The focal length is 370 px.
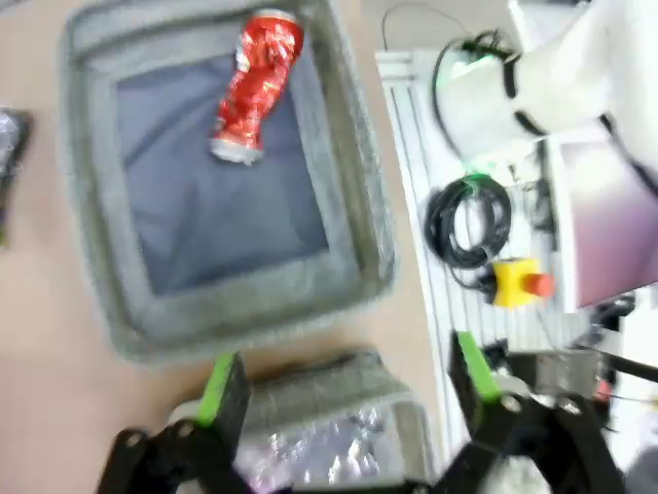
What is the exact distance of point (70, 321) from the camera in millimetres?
276

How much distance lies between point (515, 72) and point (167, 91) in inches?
15.00

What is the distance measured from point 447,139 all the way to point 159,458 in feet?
1.75

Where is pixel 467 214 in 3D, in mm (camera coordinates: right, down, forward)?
(209, -58, 540)

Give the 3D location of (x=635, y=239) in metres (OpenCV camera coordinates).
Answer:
(0.612, -0.027, 0.567)

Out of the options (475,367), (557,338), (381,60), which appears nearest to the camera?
(475,367)

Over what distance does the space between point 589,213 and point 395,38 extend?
1115 millimetres

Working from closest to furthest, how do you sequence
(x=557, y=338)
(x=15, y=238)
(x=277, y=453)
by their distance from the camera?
(x=15, y=238), (x=277, y=453), (x=557, y=338)

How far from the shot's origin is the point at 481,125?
0.45 meters

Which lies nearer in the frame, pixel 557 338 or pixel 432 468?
pixel 432 468

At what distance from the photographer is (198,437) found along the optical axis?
3.51 inches

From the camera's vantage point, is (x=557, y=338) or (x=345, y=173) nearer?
(x=345, y=173)

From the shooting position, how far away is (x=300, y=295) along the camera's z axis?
322 mm

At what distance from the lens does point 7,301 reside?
0.25 m

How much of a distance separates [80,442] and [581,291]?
79.3 centimetres

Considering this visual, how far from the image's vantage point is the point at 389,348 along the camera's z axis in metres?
0.38

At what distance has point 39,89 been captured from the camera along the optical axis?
0.822 ft

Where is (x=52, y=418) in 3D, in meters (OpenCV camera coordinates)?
(-0.272, 0.163, 0.268)

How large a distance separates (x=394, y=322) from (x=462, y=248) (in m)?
0.23

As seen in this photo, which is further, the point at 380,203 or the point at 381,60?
the point at 381,60

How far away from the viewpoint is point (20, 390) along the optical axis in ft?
0.84

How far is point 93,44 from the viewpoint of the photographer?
0.23 meters

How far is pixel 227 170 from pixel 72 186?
0.14 metres
